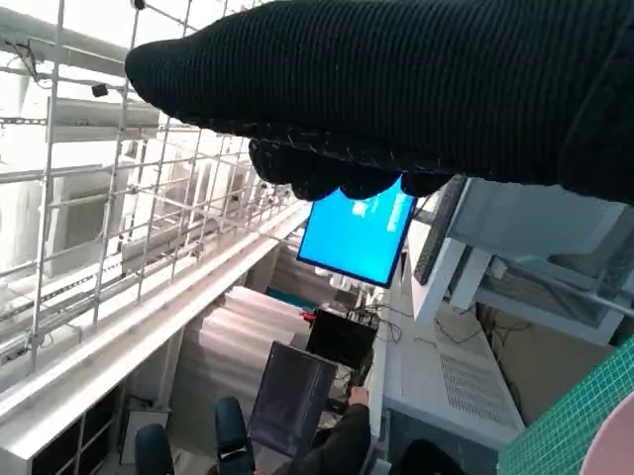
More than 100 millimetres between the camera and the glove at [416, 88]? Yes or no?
no

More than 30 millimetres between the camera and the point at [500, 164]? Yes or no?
yes

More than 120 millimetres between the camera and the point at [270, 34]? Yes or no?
no

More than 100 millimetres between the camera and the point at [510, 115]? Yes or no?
no

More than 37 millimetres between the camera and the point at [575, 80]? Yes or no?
yes

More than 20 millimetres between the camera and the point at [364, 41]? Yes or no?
yes

